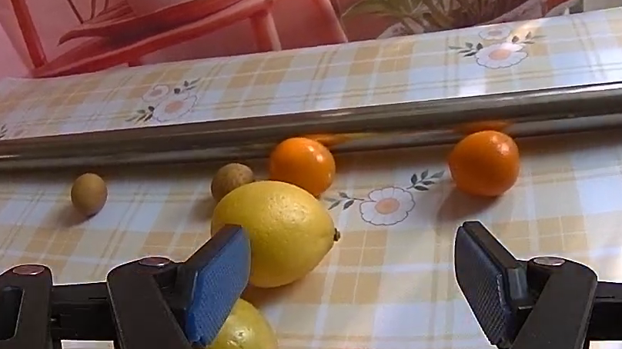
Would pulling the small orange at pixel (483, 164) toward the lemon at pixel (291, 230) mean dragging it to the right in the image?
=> No.
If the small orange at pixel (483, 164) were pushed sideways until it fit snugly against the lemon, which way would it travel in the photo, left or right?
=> Left.
